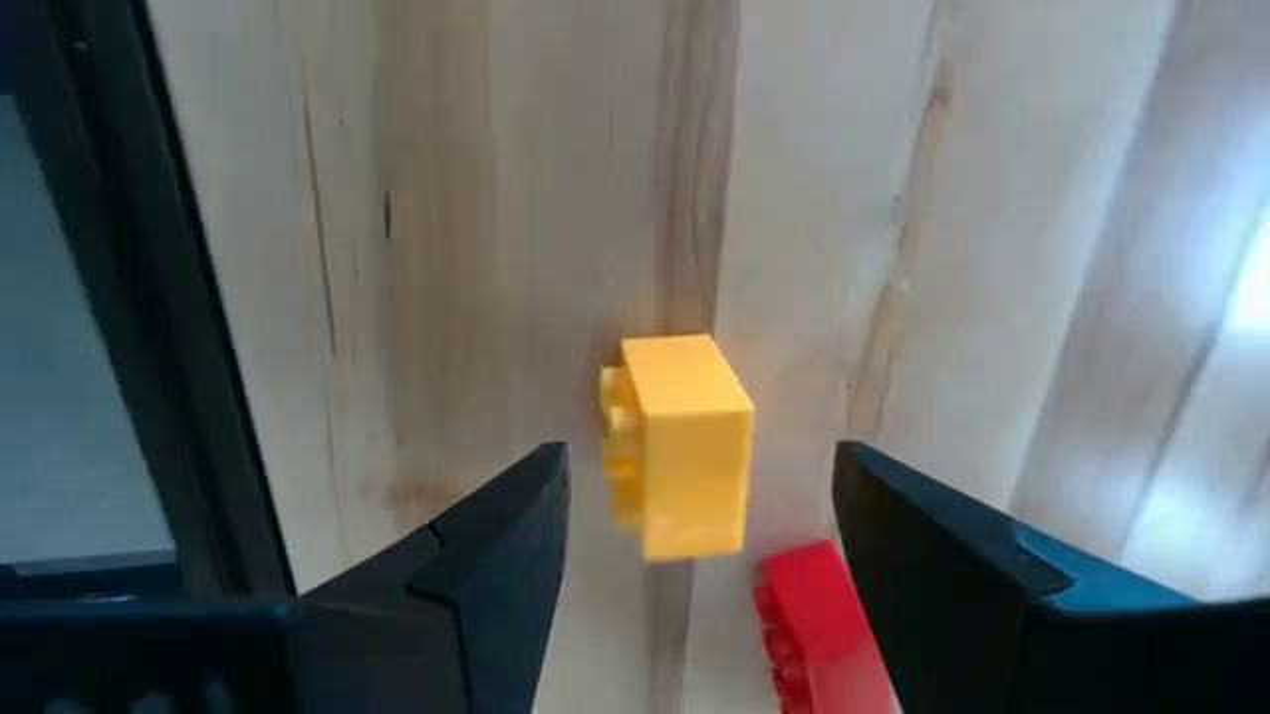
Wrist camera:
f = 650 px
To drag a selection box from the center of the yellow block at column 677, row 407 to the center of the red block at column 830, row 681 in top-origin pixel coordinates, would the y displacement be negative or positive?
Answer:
Positive.
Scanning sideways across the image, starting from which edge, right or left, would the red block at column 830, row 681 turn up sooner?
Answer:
Right.
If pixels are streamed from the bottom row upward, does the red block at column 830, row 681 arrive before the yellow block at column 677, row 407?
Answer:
Yes.
